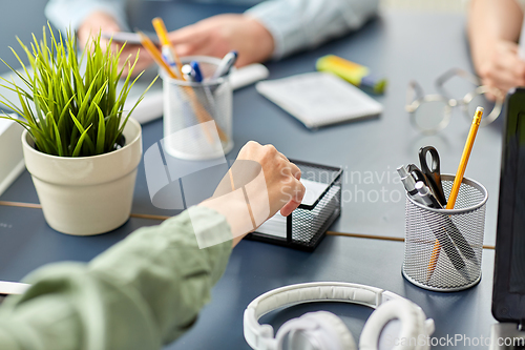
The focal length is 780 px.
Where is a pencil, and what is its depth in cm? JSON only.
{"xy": [456, 183], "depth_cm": 71.7}
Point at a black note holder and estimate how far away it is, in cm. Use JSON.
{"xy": [312, 214], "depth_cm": 76.8}
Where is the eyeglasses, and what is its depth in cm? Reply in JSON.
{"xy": [443, 103], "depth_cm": 101.6}
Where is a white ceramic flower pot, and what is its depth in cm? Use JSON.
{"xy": [86, 185], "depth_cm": 75.6}
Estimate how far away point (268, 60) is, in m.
1.240
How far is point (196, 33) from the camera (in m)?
1.157
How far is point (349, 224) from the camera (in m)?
0.815
